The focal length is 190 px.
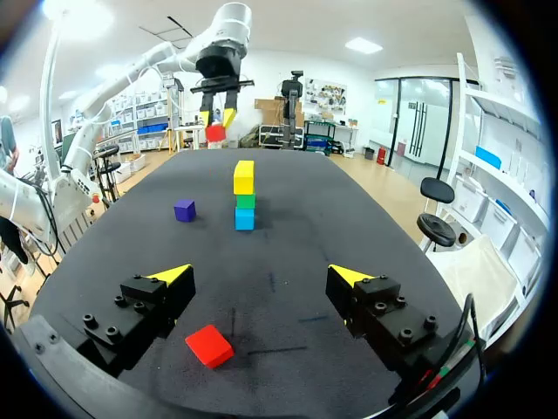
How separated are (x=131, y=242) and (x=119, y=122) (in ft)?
12.857

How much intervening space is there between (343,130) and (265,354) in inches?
201.49

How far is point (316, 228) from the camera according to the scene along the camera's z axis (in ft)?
1.052

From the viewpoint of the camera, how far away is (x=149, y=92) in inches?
131.35

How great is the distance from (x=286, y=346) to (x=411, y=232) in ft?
7.100

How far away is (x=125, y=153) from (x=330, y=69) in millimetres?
6099

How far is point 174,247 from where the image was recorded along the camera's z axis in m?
0.255

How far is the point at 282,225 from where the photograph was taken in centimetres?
32.4

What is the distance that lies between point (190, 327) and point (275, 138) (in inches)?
154.84

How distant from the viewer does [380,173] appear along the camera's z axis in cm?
335.5

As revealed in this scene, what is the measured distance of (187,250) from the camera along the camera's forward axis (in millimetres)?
254

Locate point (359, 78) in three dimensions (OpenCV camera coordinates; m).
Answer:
(2.594, -3.481, 3.777)

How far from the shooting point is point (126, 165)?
95.49 inches

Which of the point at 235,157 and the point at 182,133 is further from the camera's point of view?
the point at 182,133

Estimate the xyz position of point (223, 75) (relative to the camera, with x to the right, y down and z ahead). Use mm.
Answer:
(-85, -252, 294)

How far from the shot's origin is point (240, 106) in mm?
4037

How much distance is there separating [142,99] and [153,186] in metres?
4.884

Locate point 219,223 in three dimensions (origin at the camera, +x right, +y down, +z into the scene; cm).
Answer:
(-8.4, 3.7, 31.8)

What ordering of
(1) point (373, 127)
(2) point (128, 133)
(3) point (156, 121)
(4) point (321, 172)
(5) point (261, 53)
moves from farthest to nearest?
1. (1) point (373, 127)
2. (3) point (156, 121)
3. (5) point (261, 53)
4. (2) point (128, 133)
5. (4) point (321, 172)

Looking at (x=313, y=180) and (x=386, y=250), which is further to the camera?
(x=313, y=180)

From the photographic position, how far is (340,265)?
0.242 m

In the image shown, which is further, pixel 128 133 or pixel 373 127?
pixel 373 127

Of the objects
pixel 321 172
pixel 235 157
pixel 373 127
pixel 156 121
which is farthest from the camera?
pixel 373 127
